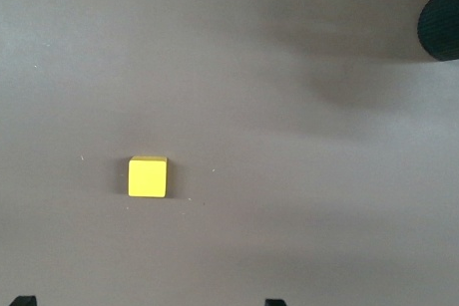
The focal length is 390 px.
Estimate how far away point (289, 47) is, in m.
0.542
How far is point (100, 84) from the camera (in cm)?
54.8
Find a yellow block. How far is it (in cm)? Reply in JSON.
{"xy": [148, 170], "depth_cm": 51.6}
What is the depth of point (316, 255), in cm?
59.0
